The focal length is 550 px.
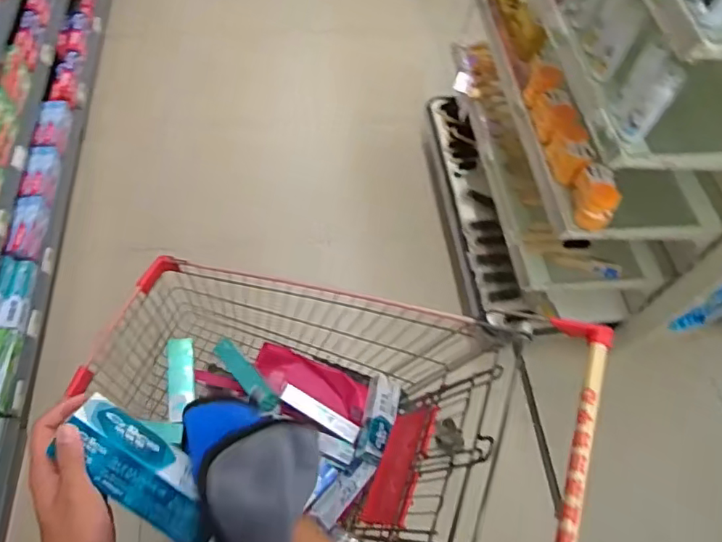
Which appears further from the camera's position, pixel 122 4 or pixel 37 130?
pixel 122 4

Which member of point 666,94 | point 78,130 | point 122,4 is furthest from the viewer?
point 122,4

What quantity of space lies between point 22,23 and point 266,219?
102.3cm

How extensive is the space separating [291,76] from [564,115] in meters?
1.360

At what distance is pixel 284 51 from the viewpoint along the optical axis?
2.339 metres

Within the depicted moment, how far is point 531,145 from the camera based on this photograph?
134.4 cm

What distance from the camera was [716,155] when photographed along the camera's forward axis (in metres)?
1.202

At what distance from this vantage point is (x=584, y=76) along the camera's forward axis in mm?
1121

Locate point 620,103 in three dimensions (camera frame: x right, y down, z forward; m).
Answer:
(0.476, -0.311, 1.045)

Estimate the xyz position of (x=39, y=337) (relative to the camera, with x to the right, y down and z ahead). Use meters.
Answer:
(-0.917, 0.190, 1.499)

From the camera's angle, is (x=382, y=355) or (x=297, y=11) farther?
(x=297, y=11)

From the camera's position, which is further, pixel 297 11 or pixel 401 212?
pixel 297 11

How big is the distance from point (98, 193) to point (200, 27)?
2.876 feet

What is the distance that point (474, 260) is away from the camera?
1.689m

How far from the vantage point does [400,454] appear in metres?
1.014

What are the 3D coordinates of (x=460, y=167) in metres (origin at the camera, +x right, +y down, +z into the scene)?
(0.334, -0.353, 1.888)

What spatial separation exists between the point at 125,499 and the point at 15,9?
1689 mm

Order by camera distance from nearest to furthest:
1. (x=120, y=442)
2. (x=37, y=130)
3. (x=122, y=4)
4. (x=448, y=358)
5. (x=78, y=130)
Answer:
(x=120, y=442) < (x=448, y=358) < (x=37, y=130) < (x=78, y=130) < (x=122, y=4)

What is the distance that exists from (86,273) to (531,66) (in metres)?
1.616

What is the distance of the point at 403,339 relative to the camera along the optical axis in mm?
1060

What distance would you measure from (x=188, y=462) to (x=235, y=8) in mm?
2364

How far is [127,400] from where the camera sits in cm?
111.7

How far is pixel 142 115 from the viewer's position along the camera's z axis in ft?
7.171
